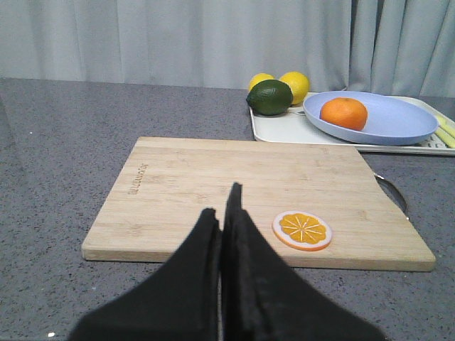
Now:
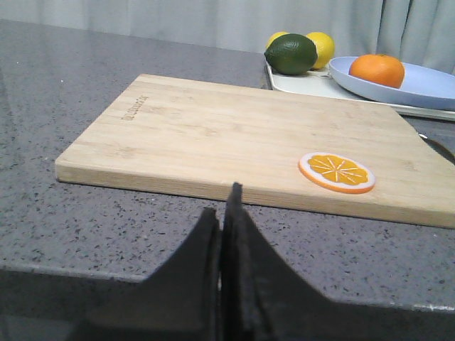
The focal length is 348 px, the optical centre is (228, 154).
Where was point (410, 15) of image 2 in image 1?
[376, 47]
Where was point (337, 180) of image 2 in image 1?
[301, 240]
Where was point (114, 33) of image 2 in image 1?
[110, 82]
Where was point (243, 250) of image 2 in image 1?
on the gripper
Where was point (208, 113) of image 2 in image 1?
[199, 176]
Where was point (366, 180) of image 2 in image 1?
[324, 237]
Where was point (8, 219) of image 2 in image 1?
[53, 300]
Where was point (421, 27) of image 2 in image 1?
[387, 56]
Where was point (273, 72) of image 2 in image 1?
[255, 115]
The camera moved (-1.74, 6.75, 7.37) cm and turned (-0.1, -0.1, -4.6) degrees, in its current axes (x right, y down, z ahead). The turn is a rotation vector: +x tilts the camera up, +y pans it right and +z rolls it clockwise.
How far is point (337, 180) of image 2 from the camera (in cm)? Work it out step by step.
Match in image 1: (301, 240)
Lens distortion: small
With the camera's turn undone = (301, 240) rotated by (0.1, 0.1, 4.6) degrees = (294, 245)
Disparity in y = 245 - 180 = 65 px
Pixels from centre = 245 - 154 = 91 px
Depth = (focal length * move down - pixels from centre * move ahead) / disparity = (348 * 6.75 - 91 * 7.37) / 65 = (2349 - 670.67) / 65 = 1678.33 / 65 = 25.8 cm
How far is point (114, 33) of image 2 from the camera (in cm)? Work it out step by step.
Match in image 1: (110, 82)
Lens distortion: small
With the camera's turn undone = (110, 82) rotated by (0.1, 0.1, 4.6) degrees = (117, 72)
Disparity in y = 72 - 33 = 39 px
Pixels from centre = 72 - 154 = -82 px
Depth = (focal length * move down - pixels from centre * move ahead) / disparity = (348 * 6.75 - (-82) * 7.37) / 39 = (2349 - (-604.34)) / 39 = 2953.34 / 39 = 75.7 cm
